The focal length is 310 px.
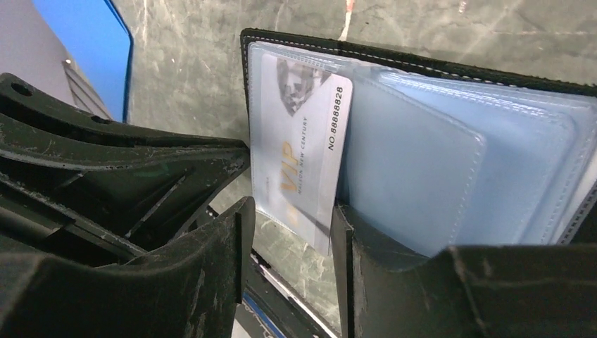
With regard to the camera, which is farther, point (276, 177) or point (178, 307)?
point (276, 177)

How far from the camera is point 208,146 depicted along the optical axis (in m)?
0.171

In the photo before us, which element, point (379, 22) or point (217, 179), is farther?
point (217, 179)

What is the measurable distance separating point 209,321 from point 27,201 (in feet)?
0.330

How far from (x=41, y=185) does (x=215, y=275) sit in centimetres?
9.8

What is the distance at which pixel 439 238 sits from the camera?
0.111m

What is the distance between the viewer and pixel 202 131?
232 millimetres

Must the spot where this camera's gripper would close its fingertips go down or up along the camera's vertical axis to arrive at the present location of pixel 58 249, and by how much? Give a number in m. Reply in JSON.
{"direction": "down", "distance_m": 0.019}

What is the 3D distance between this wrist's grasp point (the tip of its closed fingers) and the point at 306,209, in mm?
9

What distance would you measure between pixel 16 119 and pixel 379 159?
0.157 meters

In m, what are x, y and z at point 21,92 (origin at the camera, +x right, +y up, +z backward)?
(-0.132, 0.035, -0.142)

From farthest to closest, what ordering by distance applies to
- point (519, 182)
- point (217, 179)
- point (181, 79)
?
point (181, 79) → point (217, 179) → point (519, 182)

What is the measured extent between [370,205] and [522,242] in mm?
53

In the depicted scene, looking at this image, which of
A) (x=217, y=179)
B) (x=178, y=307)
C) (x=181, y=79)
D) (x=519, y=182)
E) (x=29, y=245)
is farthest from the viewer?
(x=181, y=79)

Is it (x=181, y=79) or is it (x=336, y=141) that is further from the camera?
(x=181, y=79)

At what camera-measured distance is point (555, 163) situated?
0.080m

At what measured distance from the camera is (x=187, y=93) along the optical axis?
228 mm

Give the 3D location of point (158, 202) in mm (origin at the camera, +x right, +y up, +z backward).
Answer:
(-78, -19, -163)

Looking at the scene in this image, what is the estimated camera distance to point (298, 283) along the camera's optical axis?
0.212m

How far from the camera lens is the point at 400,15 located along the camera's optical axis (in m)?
0.101

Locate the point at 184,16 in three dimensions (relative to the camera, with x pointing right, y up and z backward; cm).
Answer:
(-7.6, 9.7, -19.4)

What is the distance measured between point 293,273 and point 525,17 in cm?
18.5

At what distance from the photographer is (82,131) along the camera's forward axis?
0.147 metres

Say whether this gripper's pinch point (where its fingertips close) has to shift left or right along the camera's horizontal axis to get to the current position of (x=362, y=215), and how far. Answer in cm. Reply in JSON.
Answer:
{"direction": "right", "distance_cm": 3.1}

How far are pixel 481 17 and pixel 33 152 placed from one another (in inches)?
6.45

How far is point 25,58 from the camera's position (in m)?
0.455

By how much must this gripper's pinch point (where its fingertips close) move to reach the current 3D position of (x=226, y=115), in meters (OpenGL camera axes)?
(-0.045, 0.053, -0.051)
